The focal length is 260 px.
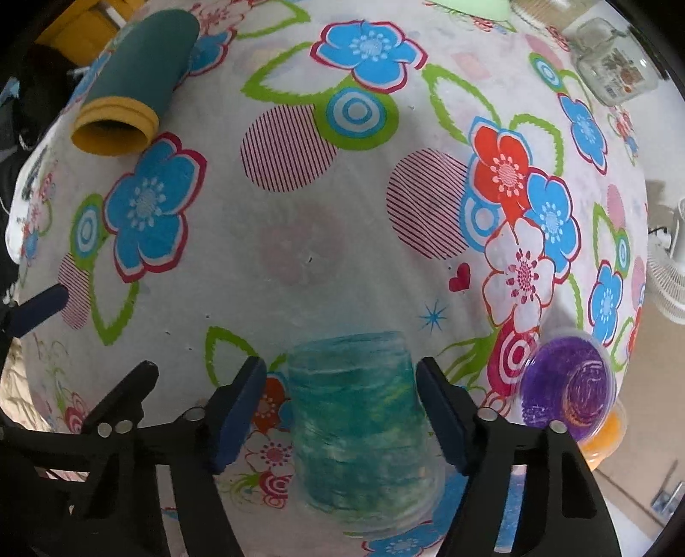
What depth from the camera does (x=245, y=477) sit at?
146 millimetres

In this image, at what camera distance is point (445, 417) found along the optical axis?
0.084 m

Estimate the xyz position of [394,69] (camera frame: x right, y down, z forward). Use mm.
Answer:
(36, -146, 123)

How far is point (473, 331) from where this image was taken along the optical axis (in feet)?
0.465

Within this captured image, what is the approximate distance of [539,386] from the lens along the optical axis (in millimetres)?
138

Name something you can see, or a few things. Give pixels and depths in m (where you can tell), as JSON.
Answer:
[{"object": "flowered tablecloth", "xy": [325, 256], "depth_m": 0.134}, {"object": "glass jar", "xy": [617, 69]}, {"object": "purple-streaked clear cup", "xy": [569, 381]}]

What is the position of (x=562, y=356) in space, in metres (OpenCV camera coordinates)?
(0.150, 0.043, 0.127)

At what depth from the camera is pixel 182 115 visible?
0.120 m

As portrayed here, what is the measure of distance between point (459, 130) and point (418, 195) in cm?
5.7

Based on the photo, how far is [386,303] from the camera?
0.452 feet

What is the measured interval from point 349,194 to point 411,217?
0.114ft

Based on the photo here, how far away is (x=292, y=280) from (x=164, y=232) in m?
0.085

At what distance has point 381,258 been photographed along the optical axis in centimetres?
13.5

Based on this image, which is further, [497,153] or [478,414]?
[497,153]

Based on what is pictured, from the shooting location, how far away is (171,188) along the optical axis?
125 mm

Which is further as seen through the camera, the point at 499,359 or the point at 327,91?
the point at 499,359

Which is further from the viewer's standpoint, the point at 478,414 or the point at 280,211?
the point at 280,211

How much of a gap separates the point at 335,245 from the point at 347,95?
0.093 metres
